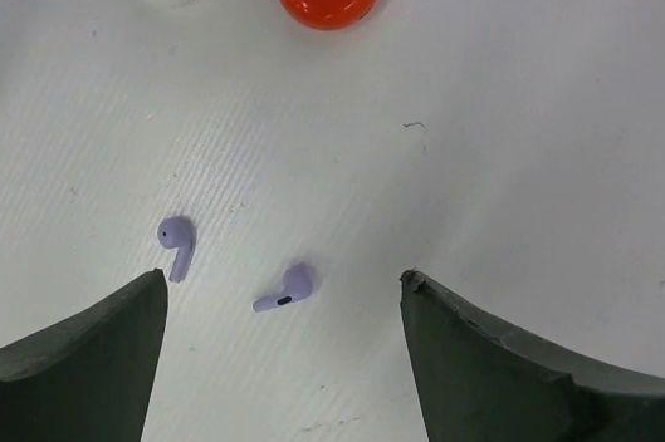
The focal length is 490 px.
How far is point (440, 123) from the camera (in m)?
0.227
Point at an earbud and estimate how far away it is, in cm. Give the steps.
Position in the image: (176, 230)
Edges: (171, 217), (187, 273)
Span in pixels = sqrt((187 - 171)**2 + (273 - 217)**2) = 58 px
Real span ~ 3.1 cm
Depth = focal length * real span / span in pixels = 490 * 3.1 / 58 = 26.2 cm
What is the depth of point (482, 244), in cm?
23.0
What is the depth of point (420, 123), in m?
0.229
